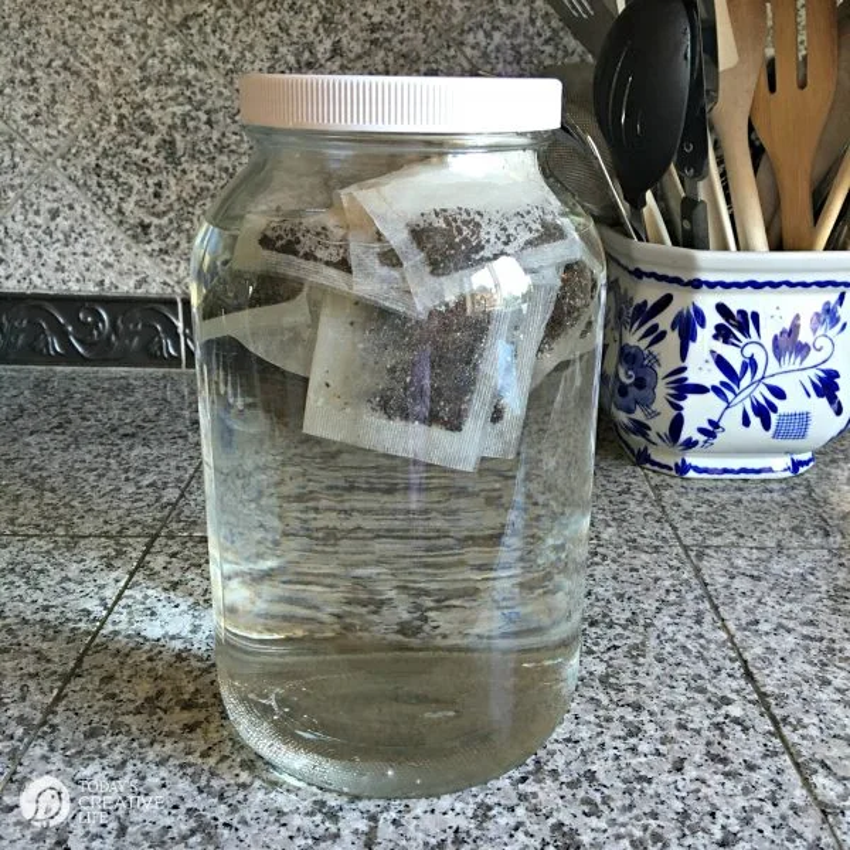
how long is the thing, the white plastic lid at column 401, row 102 Approximately 10.5 centimeters
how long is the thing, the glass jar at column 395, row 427 Approximately 27.6 centimeters
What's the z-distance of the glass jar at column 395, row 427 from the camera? Approximately 55.0 centimeters
